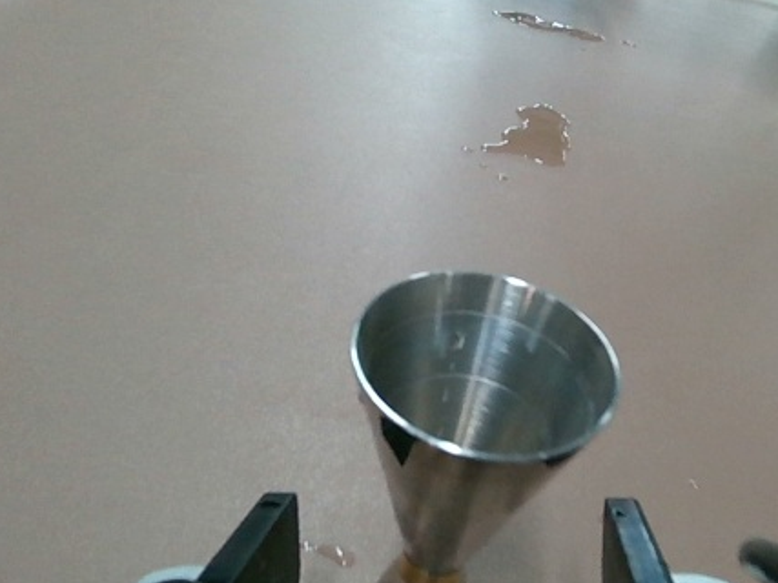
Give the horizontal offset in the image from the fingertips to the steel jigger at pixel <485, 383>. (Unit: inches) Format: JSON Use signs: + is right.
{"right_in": 0.3}

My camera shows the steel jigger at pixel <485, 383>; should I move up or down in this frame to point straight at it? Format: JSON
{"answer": "up"}

